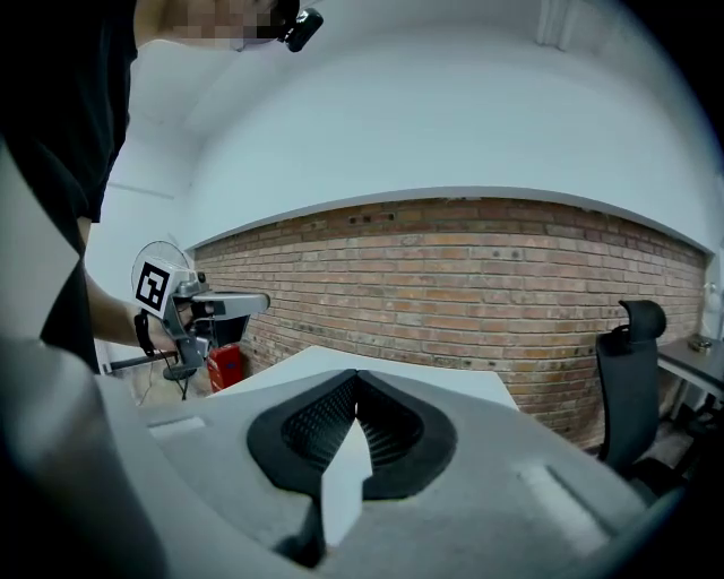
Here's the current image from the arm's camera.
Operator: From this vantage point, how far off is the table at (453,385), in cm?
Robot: About 51.3 centimeters from the camera.
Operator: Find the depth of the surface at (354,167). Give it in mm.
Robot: The camera is 681 millimeters from the surface at (354,167).
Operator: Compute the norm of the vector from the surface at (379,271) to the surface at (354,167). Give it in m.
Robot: I'd say 0.493 meters.
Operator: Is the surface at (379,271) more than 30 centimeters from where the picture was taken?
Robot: yes
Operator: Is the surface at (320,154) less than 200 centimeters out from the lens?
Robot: yes
